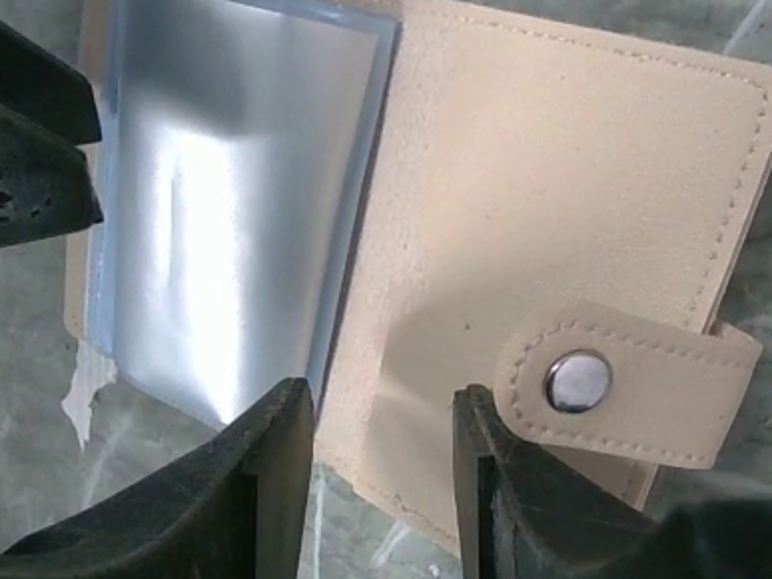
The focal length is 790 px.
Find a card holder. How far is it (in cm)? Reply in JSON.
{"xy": [567, 178], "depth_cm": 13.7}
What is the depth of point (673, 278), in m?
0.130
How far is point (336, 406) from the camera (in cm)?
17.6
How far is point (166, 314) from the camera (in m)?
0.185
